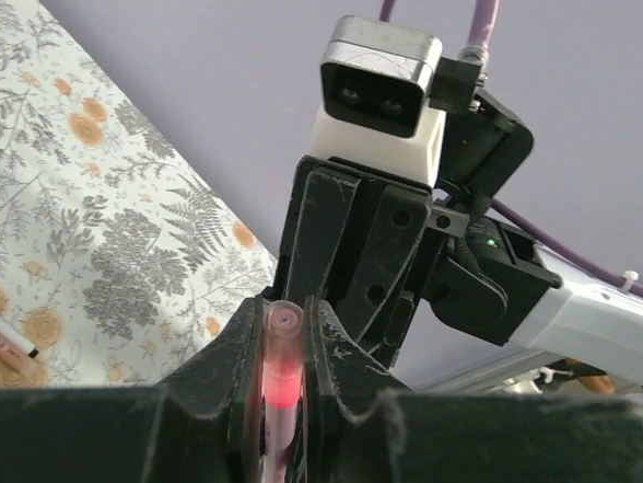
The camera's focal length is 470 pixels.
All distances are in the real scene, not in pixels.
Euclidean distance the spot at pixel (490, 381) to the spot at pixel (220, 286)	48 cm
Euclidean distance the spot at pixel (500, 334) to the spot at pixel (471, 85)	18 cm
Euclidean distance the spot at pixel (500, 32) to the spot at pixel (500, 238)	33 cm
camera-to-spot at pixel (500, 334) distance	31 cm
distance camera to the spot at pixel (597, 131)	58 cm
the spot at pixel (490, 381) vs the spot at pixel (500, 238) depth delta	45 cm
deeper object, the spot at pixel (220, 286) vs the spot at pixel (471, 85)	The spot at pixel (220, 286)
camera-to-spot at pixel (500, 32) distance	54 cm
